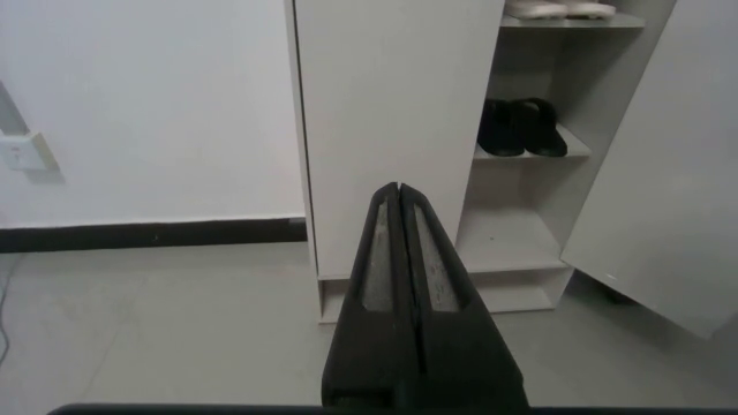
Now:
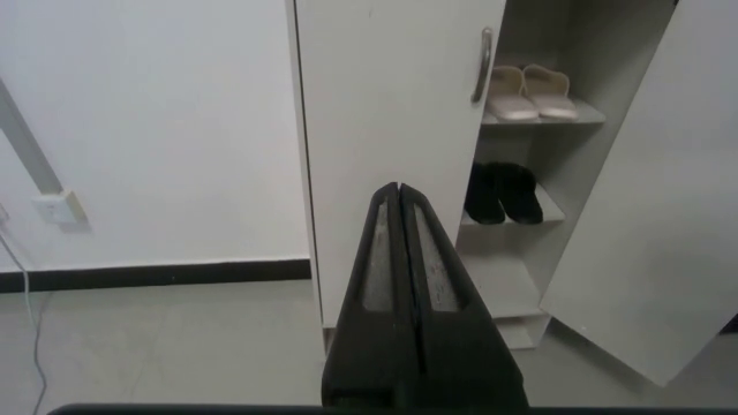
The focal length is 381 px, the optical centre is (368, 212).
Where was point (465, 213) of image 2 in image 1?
[478, 148]
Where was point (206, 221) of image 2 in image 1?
[191, 172]
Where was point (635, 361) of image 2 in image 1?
[674, 312]
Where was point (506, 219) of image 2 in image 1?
[525, 153]
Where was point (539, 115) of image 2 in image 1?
[567, 14]
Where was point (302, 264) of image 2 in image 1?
[298, 224]
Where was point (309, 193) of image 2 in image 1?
[301, 96]
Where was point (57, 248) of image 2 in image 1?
[25, 203]
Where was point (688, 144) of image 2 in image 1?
out of view
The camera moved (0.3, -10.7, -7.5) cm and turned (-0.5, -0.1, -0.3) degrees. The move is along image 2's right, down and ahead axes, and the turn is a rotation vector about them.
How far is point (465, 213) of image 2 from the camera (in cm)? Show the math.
Match in image 1: (478, 148)
Lens distortion: small
Without the rotation = (478, 148) rotated by (0.5, 0.1, 0.3) degrees = (479, 145)
Shift in y = 145 - 213 = -68 px
Pixels from centre = 145 - 212 = -67 px
Depth = (focal length * move down - pixels from centre * move ahead) / shift = (381 * (-10.7) - (-67) * (-7.5)) / (-68) = (-4076.7 - 502.5) / (-68) = -4579.2 / (-68) = 67.3 cm
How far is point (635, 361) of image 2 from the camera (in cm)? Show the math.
Match in image 1: (674, 312)
Lens distortion: small
Without the rotation = (674, 312) rotated by (0.5, 0.1, 0.3) degrees = (674, 310)
Shift in y = 310 - 361 = -51 px
Pixels from centre = 310 - 212 = 98 px
Depth = (focal length * move down - pixels from centre * move ahead) / shift = (381 * (-10.7) - 98 * (-7.5)) / (-51) = (-4076.7 - (-735)) / (-51) = -3341.7 / (-51) = 65.5 cm
